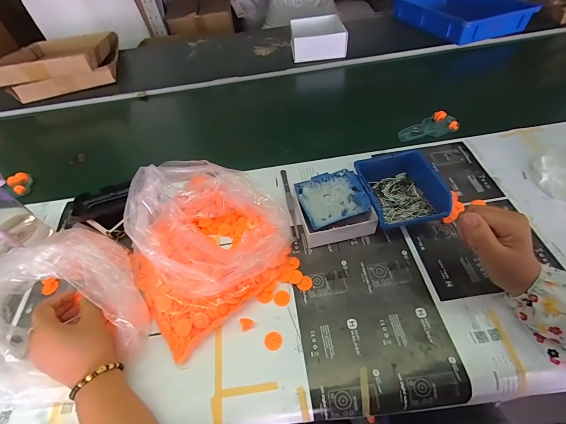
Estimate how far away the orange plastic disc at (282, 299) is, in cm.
40.5
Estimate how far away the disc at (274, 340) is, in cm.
37.2
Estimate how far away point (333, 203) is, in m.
0.44
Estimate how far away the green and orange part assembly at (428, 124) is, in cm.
59.3
